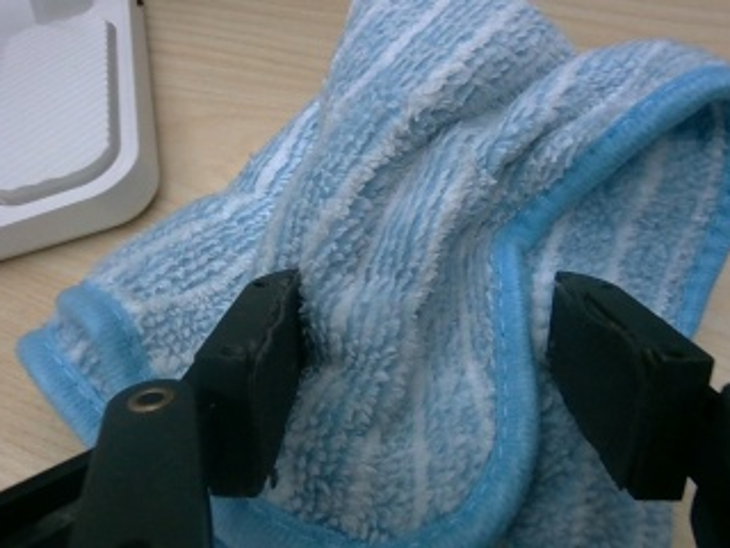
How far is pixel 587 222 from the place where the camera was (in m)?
0.10

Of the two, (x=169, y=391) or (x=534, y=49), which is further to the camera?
(x=534, y=49)

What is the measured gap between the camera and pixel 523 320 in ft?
0.29

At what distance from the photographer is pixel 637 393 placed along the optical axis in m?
0.07

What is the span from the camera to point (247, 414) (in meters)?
0.07

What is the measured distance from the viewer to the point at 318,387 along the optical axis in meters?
0.09

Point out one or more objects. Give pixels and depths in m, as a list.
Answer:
- blue striped cloth [414,229]: 0.088 m

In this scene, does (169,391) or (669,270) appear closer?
(169,391)

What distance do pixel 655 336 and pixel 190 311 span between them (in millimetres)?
87

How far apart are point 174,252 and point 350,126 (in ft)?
0.17

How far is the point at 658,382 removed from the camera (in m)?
0.06

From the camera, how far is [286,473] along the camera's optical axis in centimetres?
9.0

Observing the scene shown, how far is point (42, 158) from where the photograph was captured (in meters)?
0.15

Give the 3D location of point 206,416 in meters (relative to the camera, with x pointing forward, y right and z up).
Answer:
(0.068, -0.021, -0.019)

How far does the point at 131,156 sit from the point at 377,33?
8.9cm

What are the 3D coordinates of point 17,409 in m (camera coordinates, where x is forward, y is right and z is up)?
(0.130, -0.090, -0.035)

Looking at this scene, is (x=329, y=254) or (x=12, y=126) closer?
(x=329, y=254)

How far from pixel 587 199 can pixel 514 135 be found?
0.074ft
